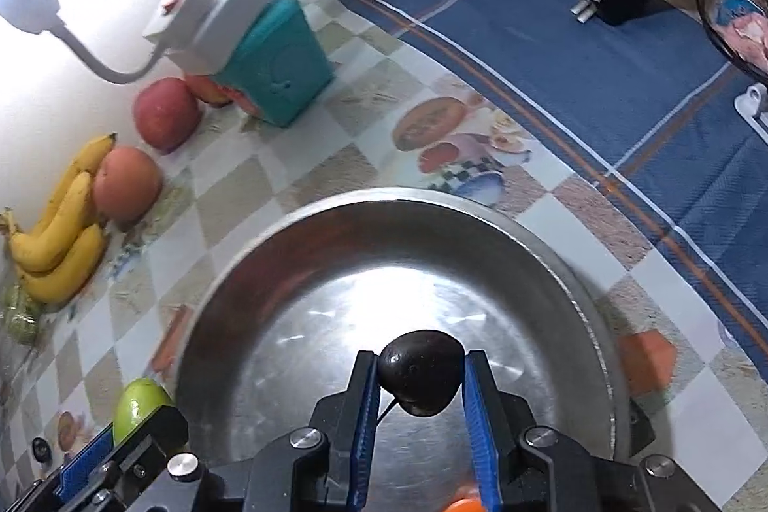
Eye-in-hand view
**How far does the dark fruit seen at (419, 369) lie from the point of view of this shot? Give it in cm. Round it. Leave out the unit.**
11

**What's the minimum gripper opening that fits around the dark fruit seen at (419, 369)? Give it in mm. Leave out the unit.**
26

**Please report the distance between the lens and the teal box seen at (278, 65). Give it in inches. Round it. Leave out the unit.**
10

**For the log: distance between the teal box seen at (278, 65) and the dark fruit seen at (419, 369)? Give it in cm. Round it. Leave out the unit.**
25

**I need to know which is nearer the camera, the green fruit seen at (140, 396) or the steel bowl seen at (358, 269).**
green fruit

